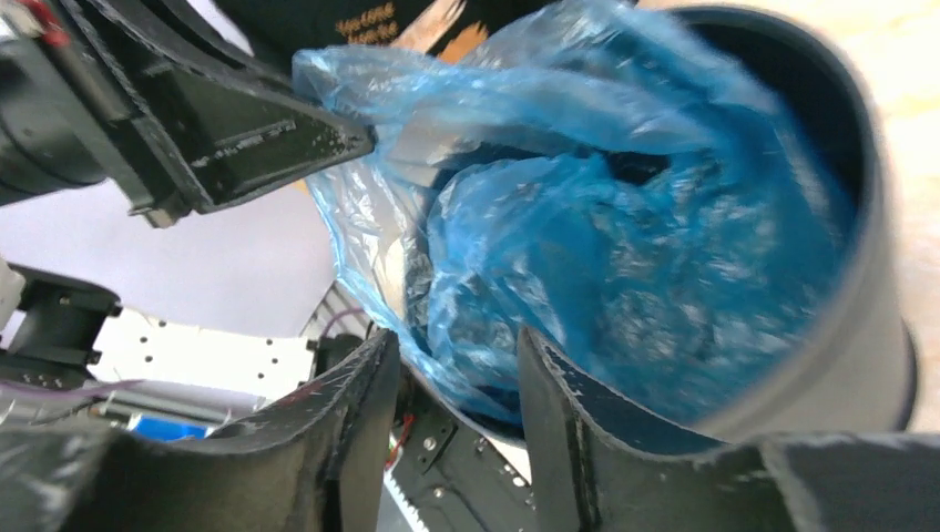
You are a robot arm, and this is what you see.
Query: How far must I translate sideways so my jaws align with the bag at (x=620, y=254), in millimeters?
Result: Right: 67 millimeters
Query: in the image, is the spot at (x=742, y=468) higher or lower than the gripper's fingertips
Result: Lower
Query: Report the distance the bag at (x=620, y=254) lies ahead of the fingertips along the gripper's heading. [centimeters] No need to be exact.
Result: ~5 centimeters
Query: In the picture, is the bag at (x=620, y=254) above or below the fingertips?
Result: Above
